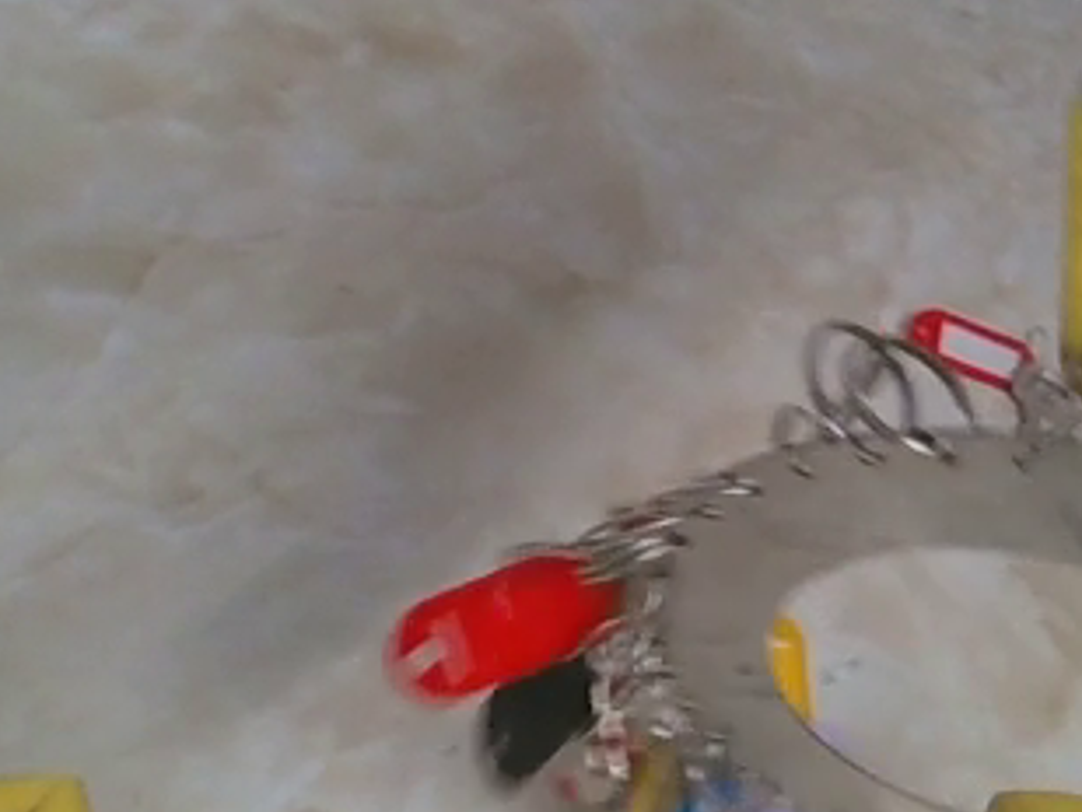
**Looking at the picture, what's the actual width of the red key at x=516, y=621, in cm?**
1.9 cm.

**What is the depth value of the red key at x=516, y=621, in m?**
0.252 m.

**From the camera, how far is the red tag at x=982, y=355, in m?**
0.481 m.

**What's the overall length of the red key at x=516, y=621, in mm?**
43 mm.

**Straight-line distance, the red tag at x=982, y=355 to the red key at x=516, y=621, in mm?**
284 mm.

